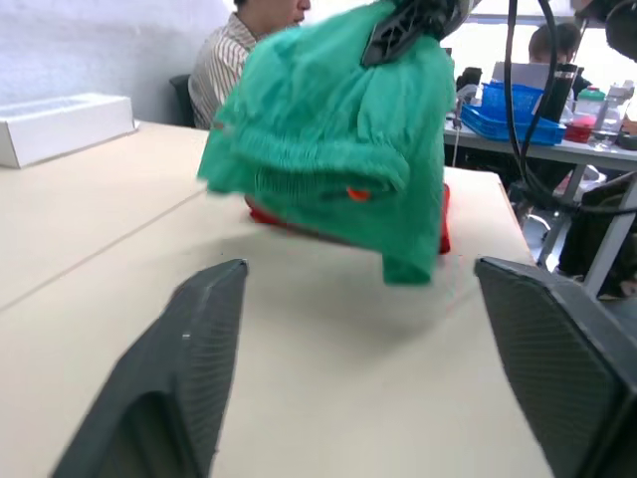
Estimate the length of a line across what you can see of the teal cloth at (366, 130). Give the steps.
Real size ≈ 15.9 cm
Endpoints: (245, 67), (442, 170)
Size in pixels = √((442 − 245)² + (170 − 67)²) = 222 px
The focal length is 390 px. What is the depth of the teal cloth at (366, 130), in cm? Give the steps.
Distance from the camera = focal length × real size / size in pixels = 390 × 15.9 / 222 = 27.9 cm
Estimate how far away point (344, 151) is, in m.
0.242
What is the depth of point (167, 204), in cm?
46.7
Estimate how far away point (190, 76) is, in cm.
92.3
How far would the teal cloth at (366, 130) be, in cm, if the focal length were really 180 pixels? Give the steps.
Distance from the camera = focal length × real size / size in pixels = 180 × 15.9 / 222 = 12.9 cm
